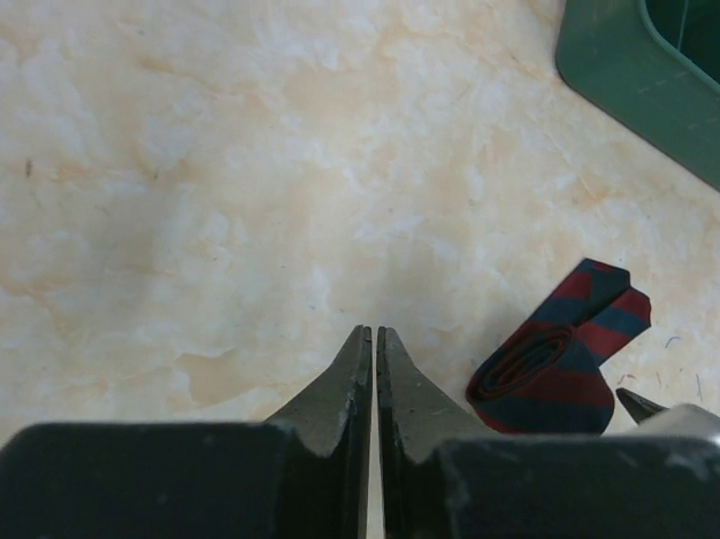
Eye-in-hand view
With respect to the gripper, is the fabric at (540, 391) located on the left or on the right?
Confirmed: right.

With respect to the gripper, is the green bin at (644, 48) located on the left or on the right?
Confirmed: right.

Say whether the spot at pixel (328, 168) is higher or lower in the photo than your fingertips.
The spot at pixel (328, 168) is higher in the photo.

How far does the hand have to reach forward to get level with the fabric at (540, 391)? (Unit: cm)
5.2 centimetres more.

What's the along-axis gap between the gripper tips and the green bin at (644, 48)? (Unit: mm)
246 millimetres forward.

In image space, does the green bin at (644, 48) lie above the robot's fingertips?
Yes.

